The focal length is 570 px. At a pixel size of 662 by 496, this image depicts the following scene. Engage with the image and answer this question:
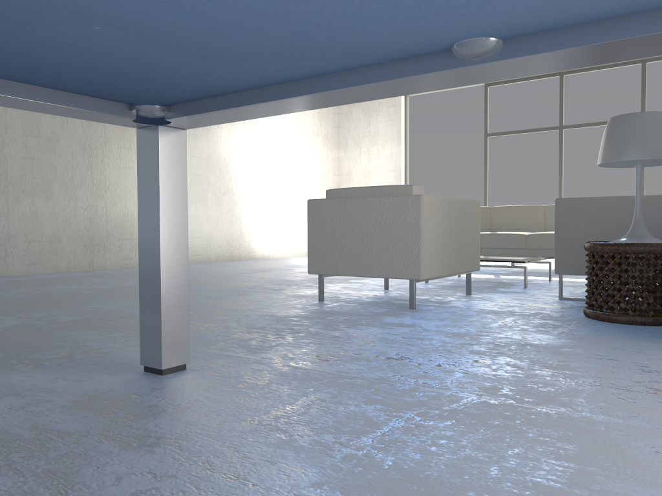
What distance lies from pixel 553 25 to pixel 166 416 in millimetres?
1103

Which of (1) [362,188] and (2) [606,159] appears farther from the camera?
(1) [362,188]

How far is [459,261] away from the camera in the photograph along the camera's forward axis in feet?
10.8

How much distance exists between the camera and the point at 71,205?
574 centimetres

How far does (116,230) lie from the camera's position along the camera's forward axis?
20.2 feet

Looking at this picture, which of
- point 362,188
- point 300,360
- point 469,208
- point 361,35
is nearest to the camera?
point 361,35

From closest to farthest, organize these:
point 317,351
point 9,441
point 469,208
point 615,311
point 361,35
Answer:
point 361,35 → point 9,441 → point 317,351 → point 615,311 → point 469,208

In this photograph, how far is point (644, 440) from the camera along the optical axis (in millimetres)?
1135

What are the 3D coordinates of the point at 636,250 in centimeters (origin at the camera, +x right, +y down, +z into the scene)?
(130, 1, 244)

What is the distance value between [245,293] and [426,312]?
1353mm

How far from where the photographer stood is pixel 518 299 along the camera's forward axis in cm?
337

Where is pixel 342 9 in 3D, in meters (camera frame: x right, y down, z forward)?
(0.02, -0.36, 0.87)

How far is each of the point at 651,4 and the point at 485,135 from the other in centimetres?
764

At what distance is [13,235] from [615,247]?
502 cm

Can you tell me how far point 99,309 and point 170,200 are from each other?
5.42 ft

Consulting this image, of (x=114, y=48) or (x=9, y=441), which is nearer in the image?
(x=114, y=48)

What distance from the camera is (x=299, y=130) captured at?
342 inches

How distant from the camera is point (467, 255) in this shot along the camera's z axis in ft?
11.1

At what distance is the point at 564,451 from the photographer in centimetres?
108

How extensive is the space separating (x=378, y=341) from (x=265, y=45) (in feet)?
4.43

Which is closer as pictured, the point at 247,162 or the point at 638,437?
the point at 638,437

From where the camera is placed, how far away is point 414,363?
1789mm

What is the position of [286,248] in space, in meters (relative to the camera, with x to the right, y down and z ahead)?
(-0.66, 0.00, 8.47)
